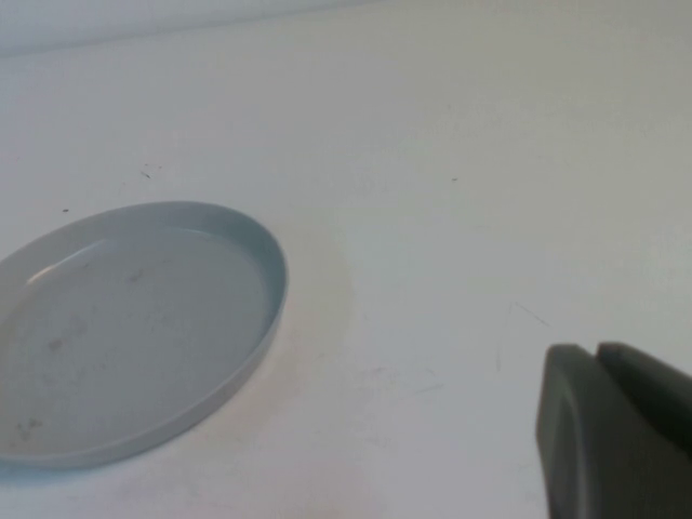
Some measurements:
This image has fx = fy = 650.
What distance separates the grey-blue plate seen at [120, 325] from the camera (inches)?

It's about 14.2 inches away.

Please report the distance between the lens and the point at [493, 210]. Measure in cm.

Estimated at 40.8 centimetres.

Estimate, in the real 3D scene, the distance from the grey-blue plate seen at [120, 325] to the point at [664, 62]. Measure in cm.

About 47.2 centimetres apart.

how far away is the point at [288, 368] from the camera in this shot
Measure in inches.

12.8 inches, roughly.

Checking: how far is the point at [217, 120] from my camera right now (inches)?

Looks like 22.2 inches.

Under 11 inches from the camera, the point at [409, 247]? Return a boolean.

False

